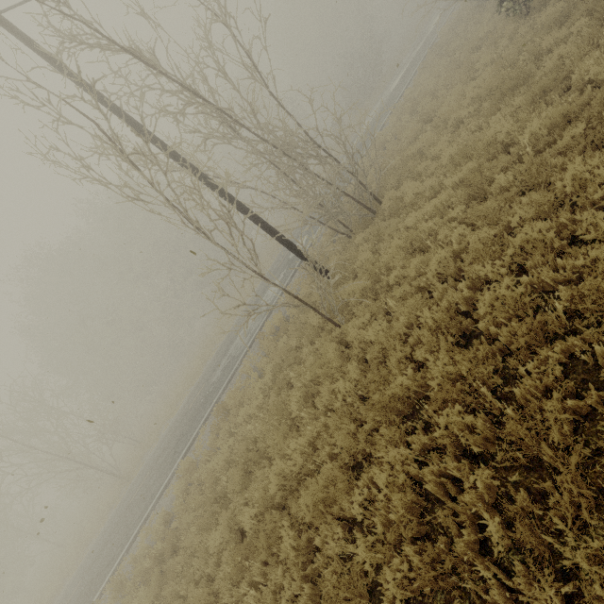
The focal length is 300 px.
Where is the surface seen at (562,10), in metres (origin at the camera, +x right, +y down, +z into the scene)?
(7.27, -8.11, 8.41)

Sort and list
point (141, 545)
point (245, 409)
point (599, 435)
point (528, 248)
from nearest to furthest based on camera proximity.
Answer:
point (599, 435), point (528, 248), point (245, 409), point (141, 545)

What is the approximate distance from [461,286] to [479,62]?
1151 cm

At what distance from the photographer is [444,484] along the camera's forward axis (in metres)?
3.83

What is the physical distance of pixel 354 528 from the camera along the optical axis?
14.6 ft

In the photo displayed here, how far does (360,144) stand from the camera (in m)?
22.0

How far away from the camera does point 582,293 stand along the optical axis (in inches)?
146

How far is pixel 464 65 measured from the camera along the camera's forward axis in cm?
1174

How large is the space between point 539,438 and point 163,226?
3410 cm

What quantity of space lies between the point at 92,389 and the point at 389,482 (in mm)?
34620

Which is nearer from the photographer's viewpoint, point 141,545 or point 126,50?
point 126,50

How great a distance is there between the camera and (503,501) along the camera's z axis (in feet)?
9.82

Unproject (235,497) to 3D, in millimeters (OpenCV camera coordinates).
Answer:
(-1645, 4843, 7469)

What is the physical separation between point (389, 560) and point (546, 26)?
12.8m

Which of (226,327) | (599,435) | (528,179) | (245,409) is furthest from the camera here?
(226,327)

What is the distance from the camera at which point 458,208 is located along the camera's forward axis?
6695 mm

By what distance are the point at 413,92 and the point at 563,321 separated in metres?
17.8

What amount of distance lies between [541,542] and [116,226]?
33.4m

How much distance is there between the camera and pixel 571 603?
254cm

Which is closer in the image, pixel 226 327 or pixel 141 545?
pixel 141 545

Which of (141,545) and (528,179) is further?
(141,545)

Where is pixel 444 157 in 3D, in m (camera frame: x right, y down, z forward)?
(3.97, -4.05, 8.44)

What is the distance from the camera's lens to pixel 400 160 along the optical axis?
1143 cm
